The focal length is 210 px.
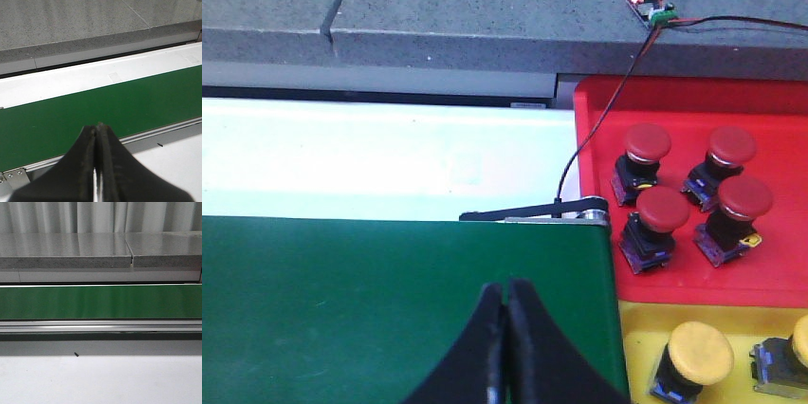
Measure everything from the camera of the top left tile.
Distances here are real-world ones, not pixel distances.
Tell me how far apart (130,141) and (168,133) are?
12.6 centimetres

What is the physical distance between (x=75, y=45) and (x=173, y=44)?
362 mm

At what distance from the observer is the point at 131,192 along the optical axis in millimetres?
62

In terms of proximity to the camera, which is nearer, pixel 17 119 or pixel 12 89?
pixel 17 119

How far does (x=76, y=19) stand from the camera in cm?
68.9

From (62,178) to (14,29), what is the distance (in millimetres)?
674

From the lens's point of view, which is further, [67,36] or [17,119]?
[67,36]

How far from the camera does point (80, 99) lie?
18.35 inches

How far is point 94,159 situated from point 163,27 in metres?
0.651

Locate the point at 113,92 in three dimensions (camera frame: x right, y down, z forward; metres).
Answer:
(0.030, -0.021, 0.483)

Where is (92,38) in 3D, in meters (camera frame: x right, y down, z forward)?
(-0.024, -0.185, 0.609)

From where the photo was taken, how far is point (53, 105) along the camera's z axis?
0.454 m

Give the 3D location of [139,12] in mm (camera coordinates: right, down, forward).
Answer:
(136, -316, 726)

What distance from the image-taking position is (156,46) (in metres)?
0.724

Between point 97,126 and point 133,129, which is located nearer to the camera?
point 97,126

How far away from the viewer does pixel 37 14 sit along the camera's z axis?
72.0 centimetres

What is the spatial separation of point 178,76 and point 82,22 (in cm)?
35.7

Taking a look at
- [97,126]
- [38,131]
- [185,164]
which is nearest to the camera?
[97,126]

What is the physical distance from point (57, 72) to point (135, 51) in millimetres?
277

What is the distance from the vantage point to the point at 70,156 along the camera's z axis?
3.36 inches

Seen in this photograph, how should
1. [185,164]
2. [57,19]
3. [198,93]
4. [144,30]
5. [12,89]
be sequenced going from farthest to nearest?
[57,19] > [144,30] > [12,89] > [198,93] > [185,164]

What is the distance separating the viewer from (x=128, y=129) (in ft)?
1.339

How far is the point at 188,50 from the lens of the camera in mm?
729
